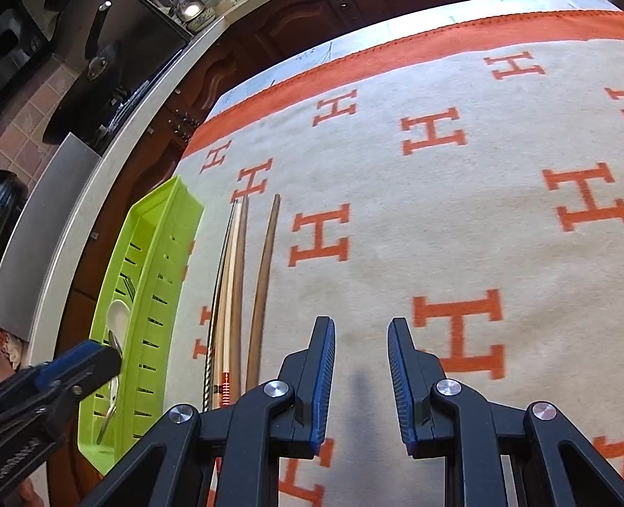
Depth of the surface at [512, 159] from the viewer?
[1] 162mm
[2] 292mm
1
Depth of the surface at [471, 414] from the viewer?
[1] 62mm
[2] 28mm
1
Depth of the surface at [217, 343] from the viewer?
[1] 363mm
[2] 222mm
2
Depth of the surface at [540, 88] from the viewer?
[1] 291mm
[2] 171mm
2
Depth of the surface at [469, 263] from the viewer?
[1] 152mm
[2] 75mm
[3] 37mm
1
